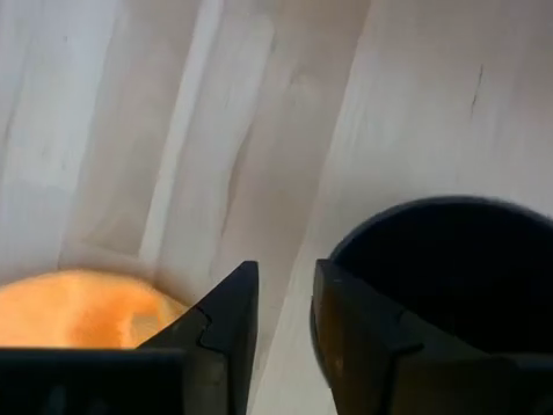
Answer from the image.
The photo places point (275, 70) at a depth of 22.5 centimeters.
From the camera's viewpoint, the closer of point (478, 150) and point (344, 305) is point (344, 305).
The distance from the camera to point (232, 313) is 6.9 centimeters.
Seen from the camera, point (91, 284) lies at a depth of 21.6 centimeters.
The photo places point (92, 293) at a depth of 21.6 centimeters.
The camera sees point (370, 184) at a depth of 23.1 centimeters.
